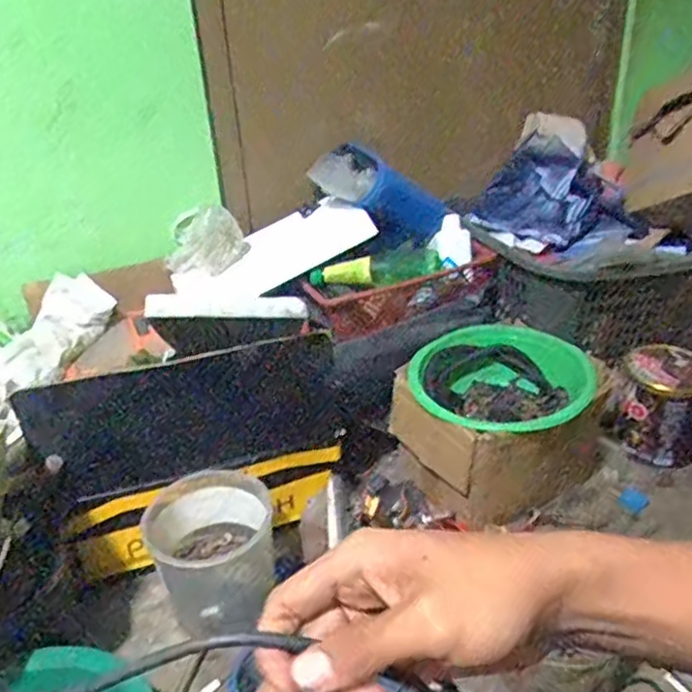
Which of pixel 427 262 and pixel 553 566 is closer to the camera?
pixel 553 566

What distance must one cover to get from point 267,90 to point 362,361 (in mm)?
444

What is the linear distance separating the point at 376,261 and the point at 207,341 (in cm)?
36.6

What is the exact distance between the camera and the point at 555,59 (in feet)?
3.510

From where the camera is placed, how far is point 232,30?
101.5cm

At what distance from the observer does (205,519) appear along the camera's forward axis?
3.171 feet

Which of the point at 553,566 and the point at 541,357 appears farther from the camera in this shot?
the point at 541,357

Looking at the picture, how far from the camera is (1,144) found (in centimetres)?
100.5

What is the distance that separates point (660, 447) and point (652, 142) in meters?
0.527

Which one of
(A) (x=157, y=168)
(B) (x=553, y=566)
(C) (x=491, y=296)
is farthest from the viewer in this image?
(C) (x=491, y=296)

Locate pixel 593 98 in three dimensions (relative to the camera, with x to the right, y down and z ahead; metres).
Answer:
(0.424, -0.424, 1.171)

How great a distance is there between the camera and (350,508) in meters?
1.003

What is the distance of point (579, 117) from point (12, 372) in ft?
3.381

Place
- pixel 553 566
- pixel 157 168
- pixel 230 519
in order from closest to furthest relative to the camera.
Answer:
pixel 553 566, pixel 230 519, pixel 157 168

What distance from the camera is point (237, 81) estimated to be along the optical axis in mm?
1070

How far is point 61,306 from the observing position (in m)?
1.073

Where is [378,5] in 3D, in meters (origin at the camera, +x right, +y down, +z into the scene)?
(0.042, -0.446, 0.895)

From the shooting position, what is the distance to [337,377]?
104.3 cm

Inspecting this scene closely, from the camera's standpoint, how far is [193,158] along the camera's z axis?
1.067 m

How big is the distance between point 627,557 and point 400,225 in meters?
0.862

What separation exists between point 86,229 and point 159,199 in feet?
0.415

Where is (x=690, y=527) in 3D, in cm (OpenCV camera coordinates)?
(55.0, 29.0, 109.3)

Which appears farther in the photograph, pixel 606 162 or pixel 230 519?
pixel 606 162
